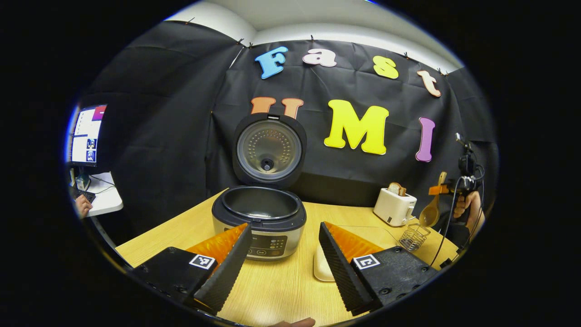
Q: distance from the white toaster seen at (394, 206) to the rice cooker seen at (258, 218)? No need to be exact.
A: Around 56 centimetres, point to point.
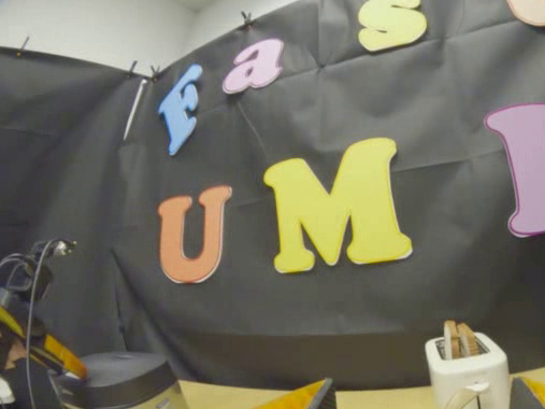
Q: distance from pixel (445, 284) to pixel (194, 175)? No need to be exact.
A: Around 85 centimetres, point to point.
